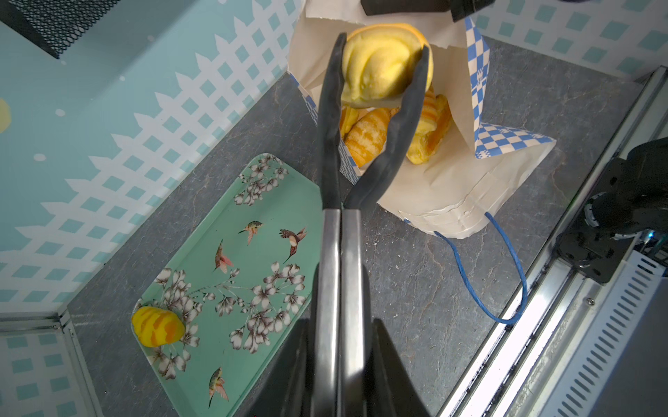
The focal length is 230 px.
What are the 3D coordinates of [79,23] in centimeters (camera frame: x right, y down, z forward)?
(-31.2, -19.9, 28.0)

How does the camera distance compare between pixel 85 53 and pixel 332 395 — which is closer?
pixel 332 395

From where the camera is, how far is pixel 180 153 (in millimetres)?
610

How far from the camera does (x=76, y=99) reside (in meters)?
0.428

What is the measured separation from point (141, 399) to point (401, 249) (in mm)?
560

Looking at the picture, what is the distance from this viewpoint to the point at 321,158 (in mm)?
107

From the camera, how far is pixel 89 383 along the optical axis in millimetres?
477

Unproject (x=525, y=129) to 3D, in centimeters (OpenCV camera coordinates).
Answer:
(36.3, -13.2, 45.5)

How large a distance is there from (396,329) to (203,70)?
662mm

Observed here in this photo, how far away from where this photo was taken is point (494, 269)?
0.384 metres

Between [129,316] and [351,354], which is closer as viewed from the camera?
[351,354]

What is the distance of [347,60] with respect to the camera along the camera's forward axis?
0.405 ft

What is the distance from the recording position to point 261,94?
0.692m

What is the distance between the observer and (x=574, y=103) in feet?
1.475

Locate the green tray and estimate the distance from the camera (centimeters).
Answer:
(253,216), 52.0 centimeters

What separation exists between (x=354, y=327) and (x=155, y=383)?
0.593 meters

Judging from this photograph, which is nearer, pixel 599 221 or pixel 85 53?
pixel 599 221

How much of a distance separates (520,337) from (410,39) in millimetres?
423
